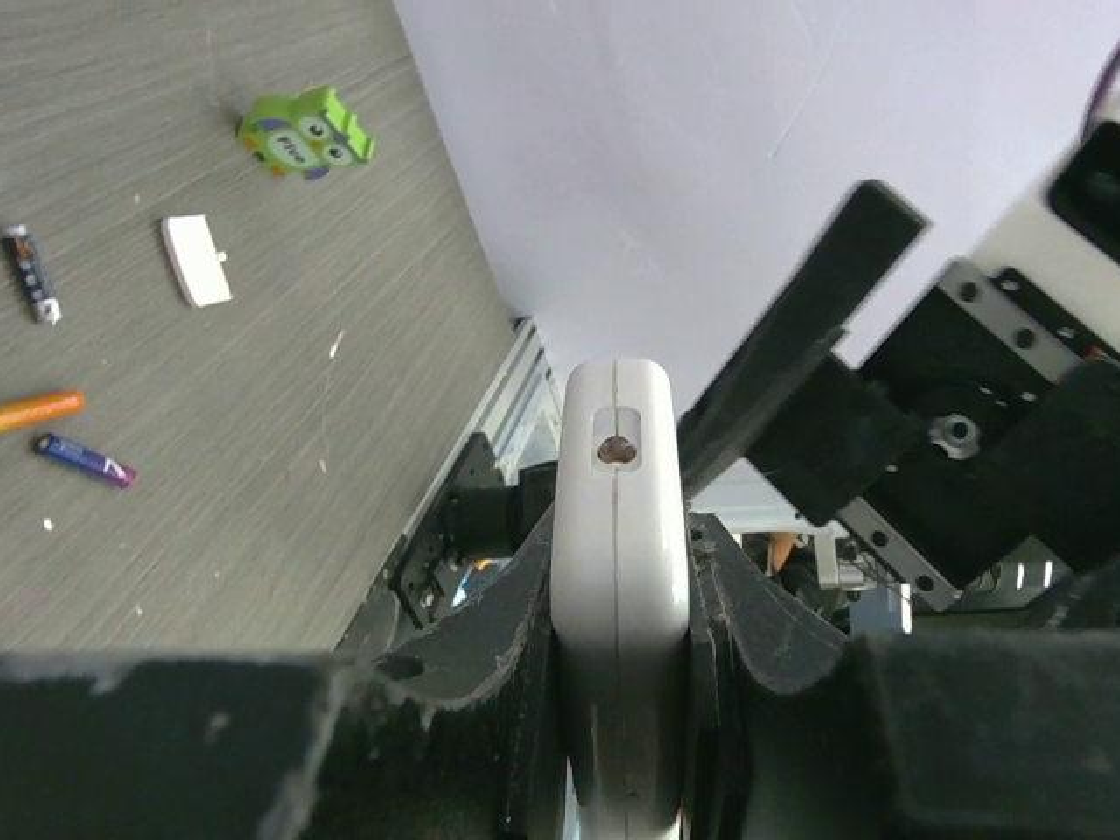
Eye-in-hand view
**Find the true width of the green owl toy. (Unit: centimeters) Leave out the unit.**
7.6

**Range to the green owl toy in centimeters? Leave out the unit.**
46.1

